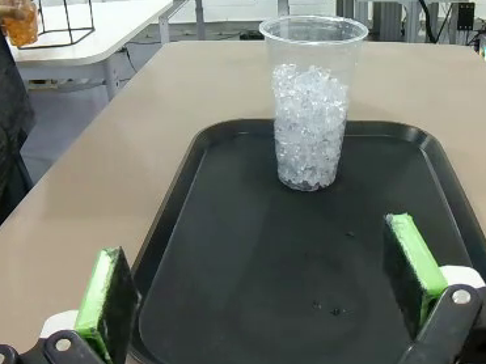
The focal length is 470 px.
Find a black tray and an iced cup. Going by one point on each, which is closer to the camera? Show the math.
Black tray: at (262, 284), depth ≈ 32.6 cm
Iced cup: at (312, 50), depth ≈ 36.8 cm
Depths: 32.6 < 36.8
Closer to the camera: black tray
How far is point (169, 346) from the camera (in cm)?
27.5
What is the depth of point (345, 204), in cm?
41.1
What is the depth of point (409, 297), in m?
0.11
